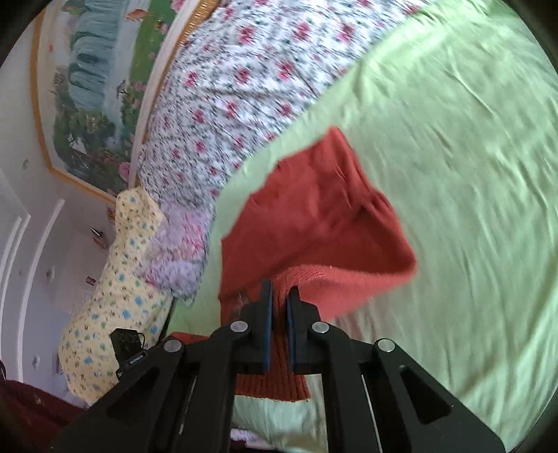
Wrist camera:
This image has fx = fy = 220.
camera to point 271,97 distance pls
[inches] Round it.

It's 17 in away.

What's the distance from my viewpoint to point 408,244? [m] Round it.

Depth: 0.20 m.

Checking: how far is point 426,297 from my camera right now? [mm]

That's 158 mm.

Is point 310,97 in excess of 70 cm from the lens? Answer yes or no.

no

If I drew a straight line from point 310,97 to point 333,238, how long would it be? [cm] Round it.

Roughly 34 cm.

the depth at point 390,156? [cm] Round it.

Approximately 26 cm.

